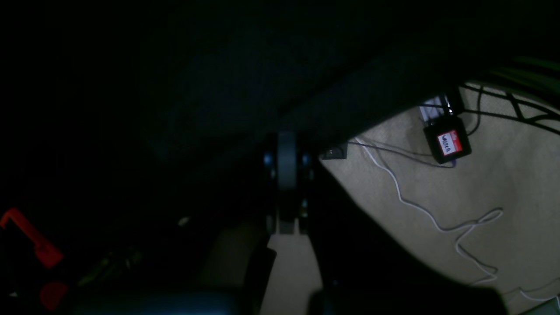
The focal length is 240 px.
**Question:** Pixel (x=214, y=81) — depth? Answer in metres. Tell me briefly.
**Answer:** Looks like 0.119 meters.

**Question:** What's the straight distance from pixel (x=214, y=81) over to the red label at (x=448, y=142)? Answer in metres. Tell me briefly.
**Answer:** About 0.825 meters.

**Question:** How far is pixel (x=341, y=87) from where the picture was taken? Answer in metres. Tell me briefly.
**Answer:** Looks like 0.109 meters.

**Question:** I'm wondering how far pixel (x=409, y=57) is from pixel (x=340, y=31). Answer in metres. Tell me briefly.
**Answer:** 0.031 meters or so.

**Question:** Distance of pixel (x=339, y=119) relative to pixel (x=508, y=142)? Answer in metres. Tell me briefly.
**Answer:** Estimated: 0.925 meters.

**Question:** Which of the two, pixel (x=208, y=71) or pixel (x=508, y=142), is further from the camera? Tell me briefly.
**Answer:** Pixel (x=508, y=142).

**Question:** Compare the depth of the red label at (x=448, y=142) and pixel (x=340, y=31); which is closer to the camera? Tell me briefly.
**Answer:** Pixel (x=340, y=31), it seems.

